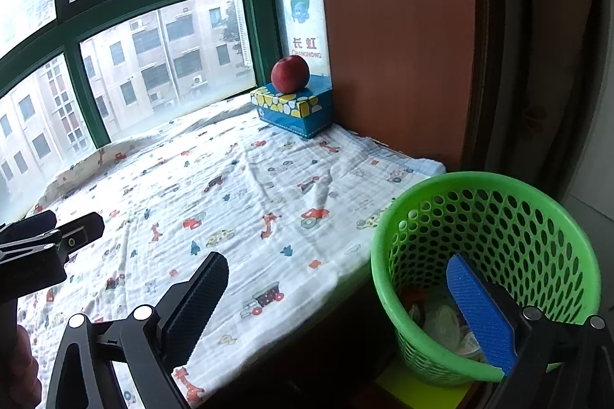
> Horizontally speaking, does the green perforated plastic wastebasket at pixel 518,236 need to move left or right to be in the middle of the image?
left
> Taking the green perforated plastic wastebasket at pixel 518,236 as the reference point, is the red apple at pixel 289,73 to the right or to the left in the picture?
left
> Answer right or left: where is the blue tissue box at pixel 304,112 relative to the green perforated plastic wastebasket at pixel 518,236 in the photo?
left
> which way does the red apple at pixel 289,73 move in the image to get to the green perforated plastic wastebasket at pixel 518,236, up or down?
down
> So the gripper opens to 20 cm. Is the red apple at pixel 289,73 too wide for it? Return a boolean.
False
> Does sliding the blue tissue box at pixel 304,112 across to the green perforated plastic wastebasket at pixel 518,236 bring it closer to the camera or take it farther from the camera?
closer
